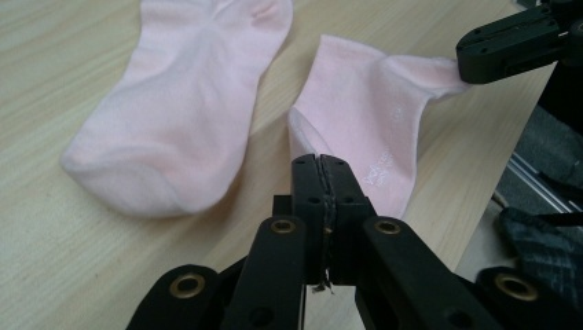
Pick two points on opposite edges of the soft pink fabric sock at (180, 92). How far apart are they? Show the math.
True size ≈ 7.6 cm
Opposite edges: (128, 66), (248, 127)
Size in pixels = √((248 - 128)² + (127 - 66)²) = 135 px
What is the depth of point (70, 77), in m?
0.158
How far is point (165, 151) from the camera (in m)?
0.154
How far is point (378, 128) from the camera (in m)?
0.172
